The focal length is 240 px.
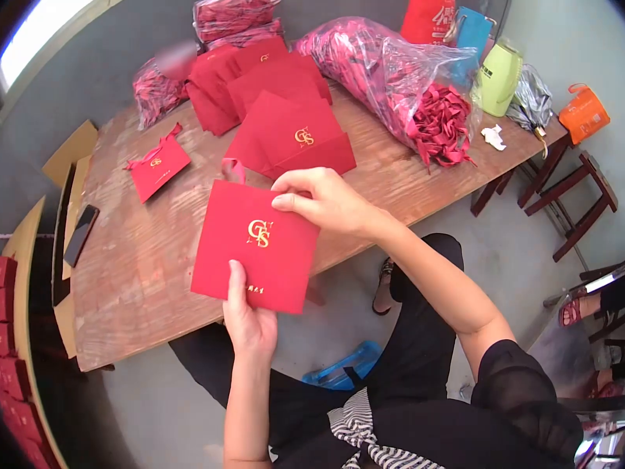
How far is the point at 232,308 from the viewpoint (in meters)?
0.247

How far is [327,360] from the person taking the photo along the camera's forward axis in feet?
2.491

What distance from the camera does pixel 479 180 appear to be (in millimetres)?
411

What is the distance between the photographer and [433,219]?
0.992m

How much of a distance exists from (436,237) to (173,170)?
559mm

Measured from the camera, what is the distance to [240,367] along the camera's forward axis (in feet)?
0.815

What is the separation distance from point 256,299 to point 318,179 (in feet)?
0.508

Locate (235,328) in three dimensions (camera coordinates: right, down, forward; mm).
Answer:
(-87, 104, 244)

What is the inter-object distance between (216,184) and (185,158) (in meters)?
0.251

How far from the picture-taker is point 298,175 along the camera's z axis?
0.853 feet

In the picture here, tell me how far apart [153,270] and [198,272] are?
17.3cm

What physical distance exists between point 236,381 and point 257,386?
0.086 feet

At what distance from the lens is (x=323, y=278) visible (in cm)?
83.7

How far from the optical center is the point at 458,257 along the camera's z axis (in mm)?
431

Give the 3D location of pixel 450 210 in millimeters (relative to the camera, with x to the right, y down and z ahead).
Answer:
(638, -114, 989)

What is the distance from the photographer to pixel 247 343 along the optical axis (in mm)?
241

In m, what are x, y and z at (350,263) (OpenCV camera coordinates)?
(0.132, 0.102, 0.832)

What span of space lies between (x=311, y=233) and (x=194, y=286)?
156 millimetres
